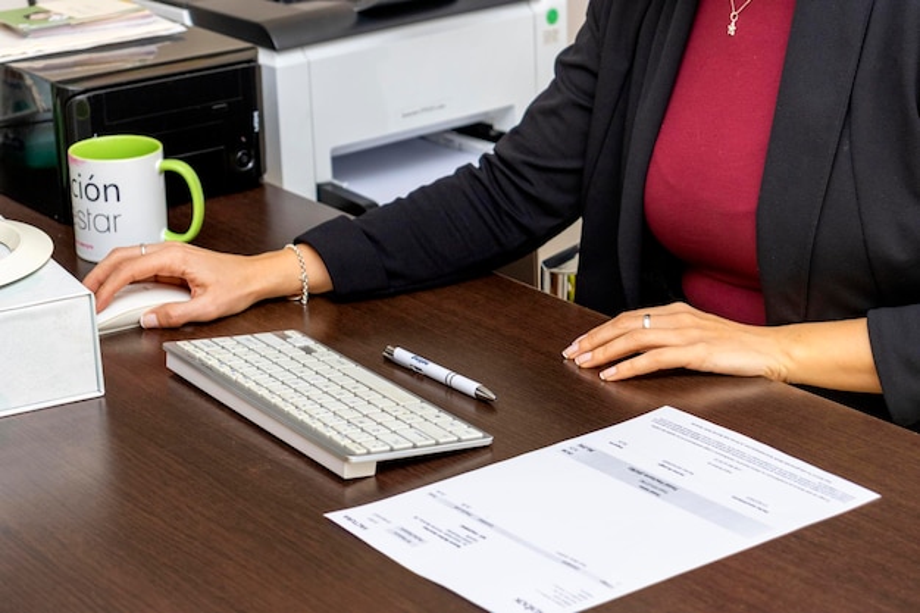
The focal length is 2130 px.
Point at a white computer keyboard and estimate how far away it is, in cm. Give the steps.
Location: (319, 399)
Opposite edges: (163, 346), (490, 443)
Apparent size = √((490 - 163)² + (443 - 346)²) = 341 px
Physical size ≈ 25.9 cm
Depth = focal length · physical size / apparent size = 2130 · 25.9 / 341 = 161.8 cm
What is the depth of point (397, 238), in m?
1.920
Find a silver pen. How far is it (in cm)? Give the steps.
Location: (438, 372)
Opposite edges: (384, 350), (494, 399)
Apparent size = √((494 - 384)² + (399 - 350)²) = 120 px
Physical size ≈ 9.6 cm
Depth = focal length · physical size / apparent size = 2130 · 9.6 / 120 = 170.4 cm
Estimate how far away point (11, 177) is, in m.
2.129
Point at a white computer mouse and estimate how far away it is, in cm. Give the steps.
Location: (137, 305)
Opposite edges: (96, 324), (185, 287)
Apparent size = √((185 - 96)² + (324 - 287)²) = 96 px
Physical size ≈ 8.2 cm
Depth = focal length · physical size / apparent size = 2130 · 8.2 / 96 = 181.9 cm
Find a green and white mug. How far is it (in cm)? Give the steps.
Location: (125, 194)
Opposite edges: (69, 185), (203, 205)
Apparent size = √((203 - 69)² + (205 - 185)²) = 135 px
Physical size ≈ 12.1 cm
Depth = focal length · physical size / apparent size = 2130 · 12.1 / 135 = 190.9 cm
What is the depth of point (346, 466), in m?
1.536
